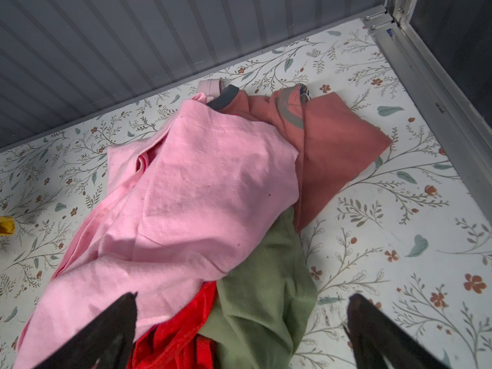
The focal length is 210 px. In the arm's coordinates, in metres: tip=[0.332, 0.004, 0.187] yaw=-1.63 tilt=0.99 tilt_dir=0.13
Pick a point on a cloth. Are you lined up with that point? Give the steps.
Cloth: pixel (257, 321)
Spot straight below the gripper: (274, 305)
Gap right in the picture ≈ -0.015 m
Gap up in the picture ≈ -0.011 m
Picture right, in the arm's axes = (cos(yaw), sin(yaw)) = (cos(-1.63), sin(-1.63)) = (-0.059, -0.998)
Picture up, in the arm's axes = (-sin(yaw), cos(yaw)) = (0.998, -0.059)
Move = gap right × picture right + gap up × picture up = -0.015 × (-0.059, -0.998) + (-0.011) × (0.998, -0.059) = (-0.010, 0.016) m
Target = tip + move = (0.332, 0.004) + (-0.010, 0.016) = (0.322, 0.020) m
Length of the move = √((-0.010)² + 0.016²) = 0.019 m
Lined up (within 0.02 m)? 0.019 < 0.02, so yes
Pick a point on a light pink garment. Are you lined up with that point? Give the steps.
Light pink garment: pixel (204, 183)
Spot straight below the gripper: (274, 305)
Gap right in the picture ≈ -0.055 m
Gap up in the picture ≈ 0.100 m
Picture right, in the arm's axes = (cos(yaw), sin(yaw)) = (cos(-1.63), sin(-1.63)) = (-0.059, -0.998)
Picture up, in the arm's axes = (-sin(yaw), cos(yaw)) = (0.998, -0.059)
Move = gap right × picture right + gap up × picture up = -0.055 × (-0.059, -0.998) + 0.100 × (0.998, -0.059) = (0.103, 0.049) m
Target = tip + move = (0.332, 0.004) + (0.103, 0.049) = (0.435, 0.053) m
Length of the move = √(0.103² + 0.049²) = 0.114 m
Lined up (within 0.02 m)? 0.114 ≥ 0.02, so no
